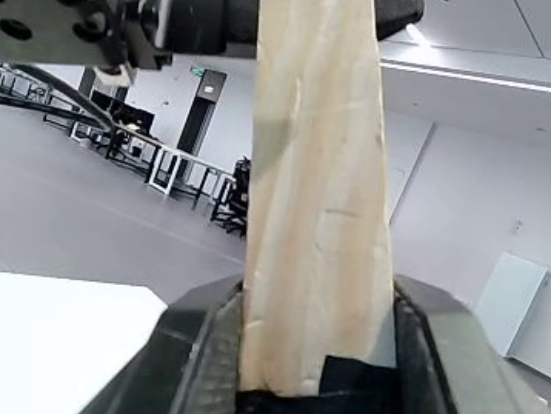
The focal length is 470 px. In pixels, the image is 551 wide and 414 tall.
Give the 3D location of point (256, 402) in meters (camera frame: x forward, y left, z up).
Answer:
(0.080, 0.003, -0.035)

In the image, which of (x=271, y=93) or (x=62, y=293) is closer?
(x=271, y=93)

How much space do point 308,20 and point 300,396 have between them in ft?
0.28

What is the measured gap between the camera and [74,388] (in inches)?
18.96

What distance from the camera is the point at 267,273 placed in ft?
0.30

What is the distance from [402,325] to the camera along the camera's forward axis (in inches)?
3.10

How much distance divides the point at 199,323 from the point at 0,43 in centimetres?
9.3

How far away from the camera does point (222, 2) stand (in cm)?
15.7

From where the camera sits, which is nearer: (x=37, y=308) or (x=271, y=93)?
(x=271, y=93)

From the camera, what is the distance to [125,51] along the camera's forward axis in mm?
137

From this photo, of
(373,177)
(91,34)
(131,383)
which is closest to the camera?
(131,383)

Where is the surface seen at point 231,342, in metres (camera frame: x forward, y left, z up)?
(0.081, 0.008, -0.024)

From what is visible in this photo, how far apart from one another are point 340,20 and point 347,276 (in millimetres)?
63

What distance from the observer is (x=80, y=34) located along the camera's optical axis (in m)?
0.12

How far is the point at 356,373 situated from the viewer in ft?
0.26

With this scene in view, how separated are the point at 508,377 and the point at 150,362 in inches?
1.95

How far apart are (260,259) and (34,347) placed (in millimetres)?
535

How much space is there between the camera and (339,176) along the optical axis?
0.10 meters

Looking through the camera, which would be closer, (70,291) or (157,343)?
(157,343)

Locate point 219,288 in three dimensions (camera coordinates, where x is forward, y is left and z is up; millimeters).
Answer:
(88, 11, -16)

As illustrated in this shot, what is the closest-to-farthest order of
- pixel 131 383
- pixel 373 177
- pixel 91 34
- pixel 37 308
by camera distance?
pixel 131 383
pixel 373 177
pixel 91 34
pixel 37 308

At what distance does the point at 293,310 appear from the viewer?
0.09 m
